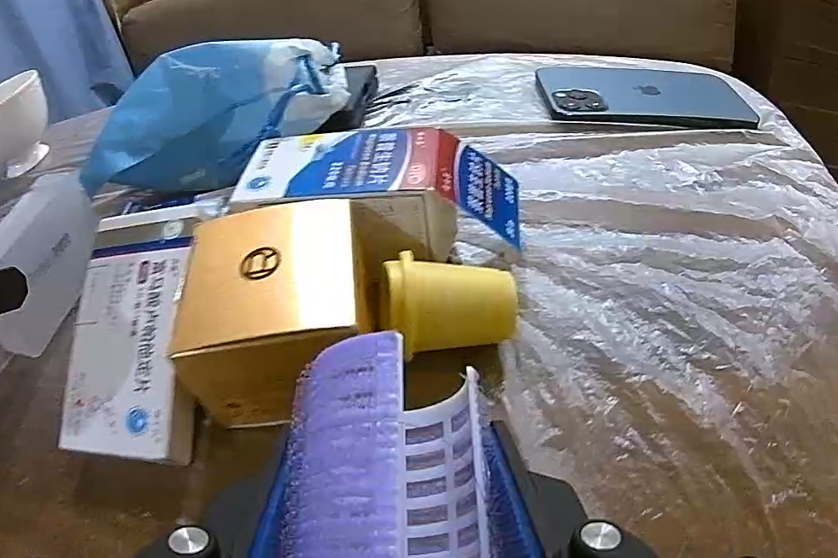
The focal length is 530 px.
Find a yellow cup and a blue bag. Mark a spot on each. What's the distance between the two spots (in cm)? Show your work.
Yellow cup: at (451, 300), depth ~ 15.9 cm
Blue bag: at (199, 117), depth ~ 22.2 cm
Offset across the image ~ 14.0 cm
Depth offset = 22.2 - 15.9 = 6.3 cm
Straight-line distance = sqrt(offset across the image**2 + depth offset**2) = sqrt(14.0**2 + 6.3**2) = 15.4 cm
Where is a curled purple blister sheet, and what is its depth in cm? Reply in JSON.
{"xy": [353, 509], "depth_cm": 9.9}
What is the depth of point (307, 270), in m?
0.146
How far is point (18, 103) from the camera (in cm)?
29.8
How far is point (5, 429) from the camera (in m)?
0.176
